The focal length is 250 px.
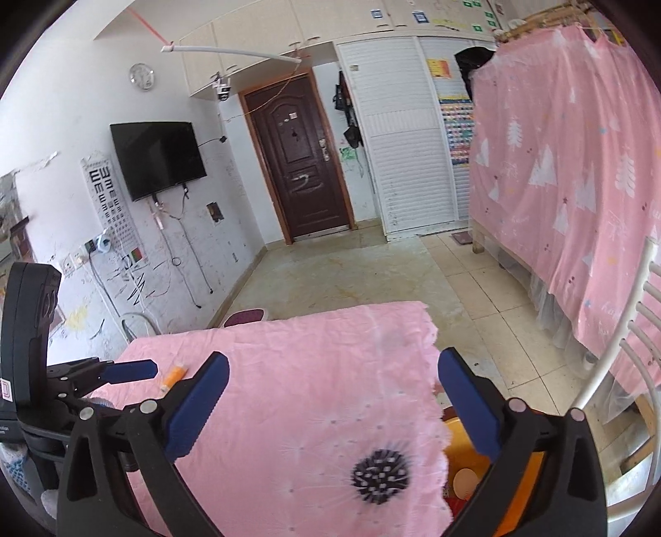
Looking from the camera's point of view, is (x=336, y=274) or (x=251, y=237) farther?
(x=251, y=237)

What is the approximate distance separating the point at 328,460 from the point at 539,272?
4.414ft

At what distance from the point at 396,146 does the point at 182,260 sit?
6.593 feet

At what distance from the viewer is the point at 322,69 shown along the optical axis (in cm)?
205.2

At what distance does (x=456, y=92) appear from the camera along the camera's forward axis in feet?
5.480

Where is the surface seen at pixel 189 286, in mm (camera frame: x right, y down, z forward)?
(-1031, 30, 1645)

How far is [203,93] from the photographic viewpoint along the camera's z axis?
5.859ft

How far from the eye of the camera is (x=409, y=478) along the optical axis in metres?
0.130

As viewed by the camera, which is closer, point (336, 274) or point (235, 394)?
point (235, 394)

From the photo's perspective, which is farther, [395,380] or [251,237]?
[251,237]

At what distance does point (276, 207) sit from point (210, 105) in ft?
4.943

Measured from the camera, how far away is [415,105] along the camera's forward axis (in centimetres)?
177.5

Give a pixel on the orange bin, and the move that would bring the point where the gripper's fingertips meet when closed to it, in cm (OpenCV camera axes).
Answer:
[463, 475], offset (24.3, 32.2, 18.9)

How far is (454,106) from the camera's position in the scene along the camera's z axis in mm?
1751

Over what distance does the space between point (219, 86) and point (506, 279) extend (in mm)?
2824

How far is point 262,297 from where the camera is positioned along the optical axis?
213.8 centimetres

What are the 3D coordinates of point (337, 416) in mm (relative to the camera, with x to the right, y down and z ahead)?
(6, 127, 215)

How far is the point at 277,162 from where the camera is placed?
2.705 metres
